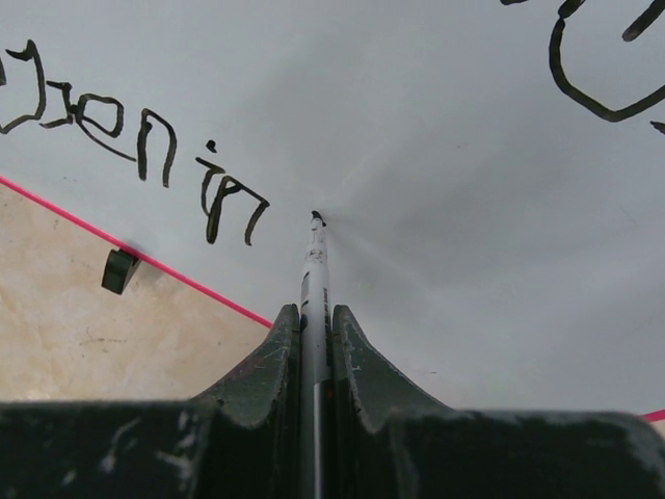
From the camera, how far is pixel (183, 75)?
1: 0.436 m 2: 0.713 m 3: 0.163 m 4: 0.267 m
3

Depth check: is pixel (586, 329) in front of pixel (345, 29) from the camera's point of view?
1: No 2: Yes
1

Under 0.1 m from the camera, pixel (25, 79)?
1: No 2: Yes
1

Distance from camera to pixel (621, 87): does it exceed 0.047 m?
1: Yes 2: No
1

